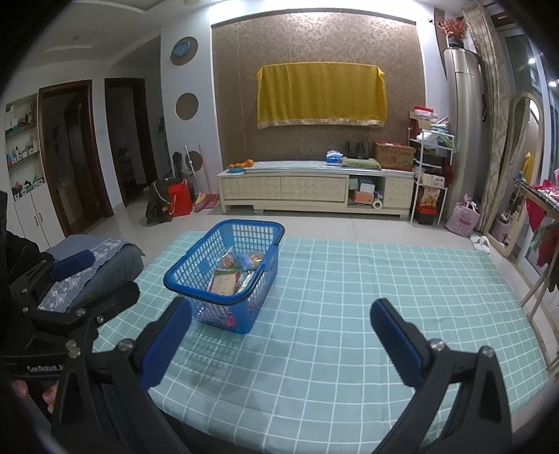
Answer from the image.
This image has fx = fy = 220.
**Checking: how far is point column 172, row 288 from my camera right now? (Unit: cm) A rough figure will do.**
33 centimeters

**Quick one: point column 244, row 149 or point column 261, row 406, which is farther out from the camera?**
Point column 244, row 149

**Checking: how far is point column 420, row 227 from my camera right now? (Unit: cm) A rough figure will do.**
155 centimeters

